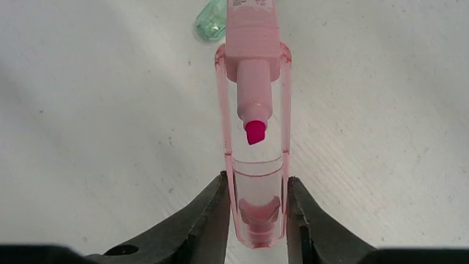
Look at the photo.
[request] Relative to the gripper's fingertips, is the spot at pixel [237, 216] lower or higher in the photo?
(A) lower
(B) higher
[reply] (A) lower
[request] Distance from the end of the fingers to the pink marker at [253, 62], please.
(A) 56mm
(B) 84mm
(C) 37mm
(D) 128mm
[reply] (A) 56mm
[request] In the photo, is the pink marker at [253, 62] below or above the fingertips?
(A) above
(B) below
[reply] (A) above
